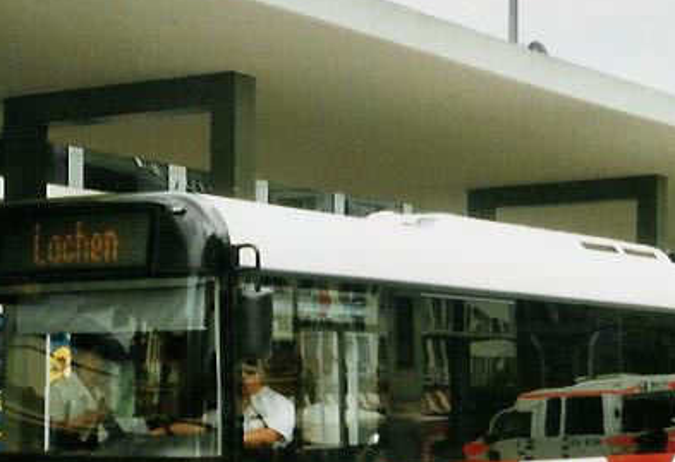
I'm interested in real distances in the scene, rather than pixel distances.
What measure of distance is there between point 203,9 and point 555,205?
1171 centimetres

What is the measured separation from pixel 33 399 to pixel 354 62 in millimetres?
7087

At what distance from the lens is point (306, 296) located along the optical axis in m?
10.1

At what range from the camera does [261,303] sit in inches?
367

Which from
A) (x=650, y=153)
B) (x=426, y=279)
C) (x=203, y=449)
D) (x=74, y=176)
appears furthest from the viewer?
(x=74, y=176)

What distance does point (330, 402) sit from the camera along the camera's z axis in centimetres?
1010

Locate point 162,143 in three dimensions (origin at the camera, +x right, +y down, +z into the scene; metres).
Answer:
(-2.16, -1.08, 21.15)

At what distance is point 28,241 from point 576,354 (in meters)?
4.41

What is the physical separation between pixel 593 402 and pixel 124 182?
3238 cm

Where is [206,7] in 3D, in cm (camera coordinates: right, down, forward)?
(-106, -182, 1400)

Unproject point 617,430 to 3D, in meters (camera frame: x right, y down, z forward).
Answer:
(2.19, 1.56, 12.93)

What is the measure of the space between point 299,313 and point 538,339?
2.69m

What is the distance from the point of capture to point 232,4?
45.4ft

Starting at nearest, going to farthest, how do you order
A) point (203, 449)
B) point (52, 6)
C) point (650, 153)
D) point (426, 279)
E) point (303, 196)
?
point (203, 449) < point (426, 279) < point (52, 6) < point (650, 153) < point (303, 196)

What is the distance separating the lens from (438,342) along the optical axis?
36.4 feet

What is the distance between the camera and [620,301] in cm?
1324

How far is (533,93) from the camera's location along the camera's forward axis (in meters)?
17.6

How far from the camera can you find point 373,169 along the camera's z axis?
76.1ft

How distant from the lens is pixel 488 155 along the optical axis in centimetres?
2168

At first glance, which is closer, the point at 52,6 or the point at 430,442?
the point at 430,442

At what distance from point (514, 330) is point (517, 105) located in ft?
22.2

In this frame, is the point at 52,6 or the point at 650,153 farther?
the point at 650,153

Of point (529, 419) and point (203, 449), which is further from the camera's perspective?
point (529, 419)
